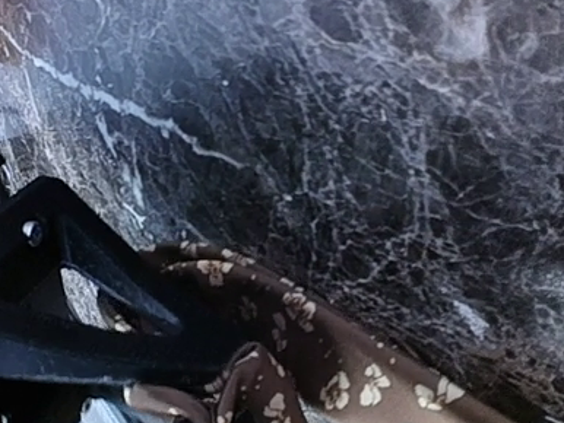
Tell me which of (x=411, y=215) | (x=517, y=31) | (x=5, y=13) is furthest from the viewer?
(x=5, y=13)

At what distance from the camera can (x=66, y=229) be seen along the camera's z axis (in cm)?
13.2

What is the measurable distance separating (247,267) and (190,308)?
0.067 feet

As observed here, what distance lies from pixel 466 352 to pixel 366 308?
1.05 inches

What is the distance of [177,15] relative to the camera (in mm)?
127

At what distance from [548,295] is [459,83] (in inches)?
1.52

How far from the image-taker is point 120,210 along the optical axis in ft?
0.678

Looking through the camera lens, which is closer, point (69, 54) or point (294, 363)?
point (294, 363)

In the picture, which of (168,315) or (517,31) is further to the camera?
(168,315)

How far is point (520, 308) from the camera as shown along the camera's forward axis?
8.2cm

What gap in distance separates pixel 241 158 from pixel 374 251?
44mm

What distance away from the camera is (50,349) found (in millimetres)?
96

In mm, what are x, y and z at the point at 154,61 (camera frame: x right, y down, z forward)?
(-39, -46, 144)

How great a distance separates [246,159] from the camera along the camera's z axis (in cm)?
12.7

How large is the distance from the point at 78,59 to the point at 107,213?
7.2cm

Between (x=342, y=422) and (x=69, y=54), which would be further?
(x=69, y=54)

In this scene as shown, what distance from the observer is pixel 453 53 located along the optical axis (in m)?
0.076

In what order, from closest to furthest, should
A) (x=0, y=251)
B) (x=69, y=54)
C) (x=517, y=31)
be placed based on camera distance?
(x=517, y=31) < (x=0, y=251) < (x=69, y=54)

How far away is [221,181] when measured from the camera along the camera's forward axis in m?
0.139

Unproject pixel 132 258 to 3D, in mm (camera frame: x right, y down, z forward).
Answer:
(-40, 13, 129)

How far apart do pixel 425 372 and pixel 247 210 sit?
0.205 ft

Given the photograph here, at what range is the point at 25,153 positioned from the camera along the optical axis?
31.5 cm

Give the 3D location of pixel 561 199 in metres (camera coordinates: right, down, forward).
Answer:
(0.044, -0.001, 0.070)
